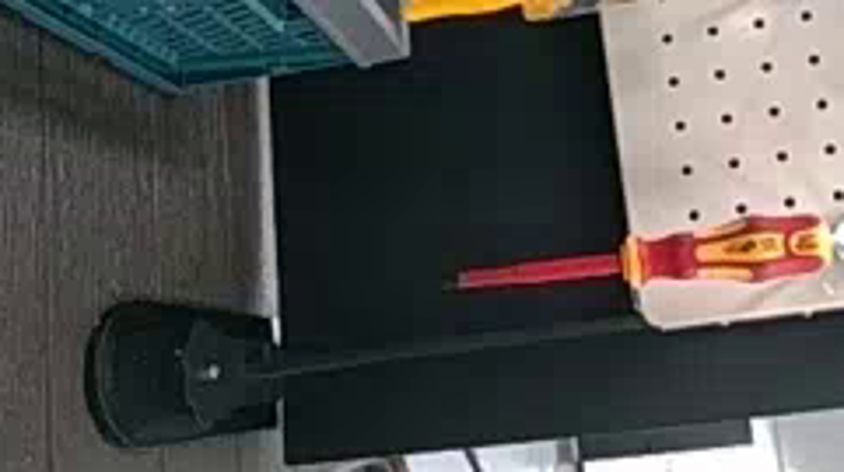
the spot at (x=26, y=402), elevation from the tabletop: 0.00 m
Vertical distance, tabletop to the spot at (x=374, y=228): 0.09 m
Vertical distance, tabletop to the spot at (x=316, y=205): 0.05 m
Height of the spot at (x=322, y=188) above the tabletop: 0.05 m
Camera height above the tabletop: 0.27 m
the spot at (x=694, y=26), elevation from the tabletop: 0.33 m
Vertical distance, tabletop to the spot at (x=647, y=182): 0.28 m
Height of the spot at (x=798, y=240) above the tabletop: 0.35 m
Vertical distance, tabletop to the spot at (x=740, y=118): 0.35 m
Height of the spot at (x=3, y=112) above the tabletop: 0.00 m
